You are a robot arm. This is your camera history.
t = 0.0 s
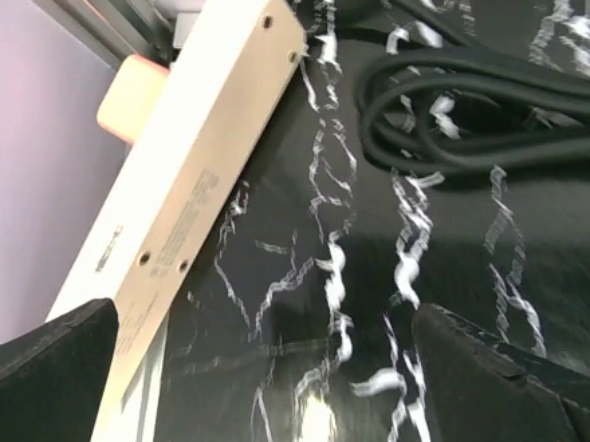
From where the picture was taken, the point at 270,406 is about 245 mm away.
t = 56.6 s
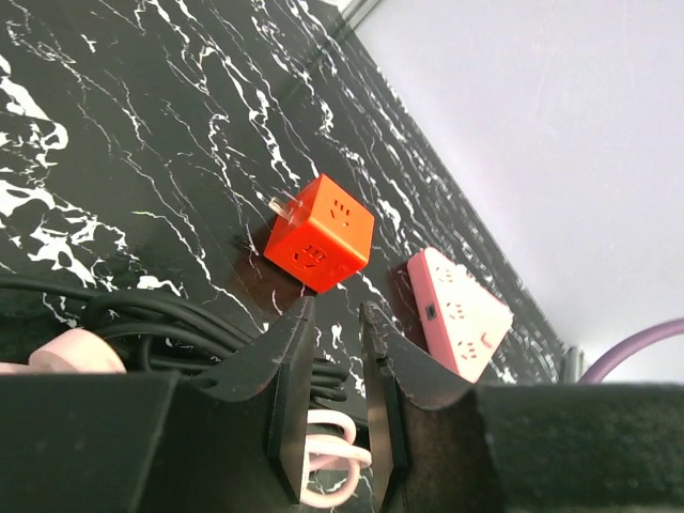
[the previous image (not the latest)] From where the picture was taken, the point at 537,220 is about 237 mm away.
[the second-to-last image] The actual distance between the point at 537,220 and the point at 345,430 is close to 129 mm.
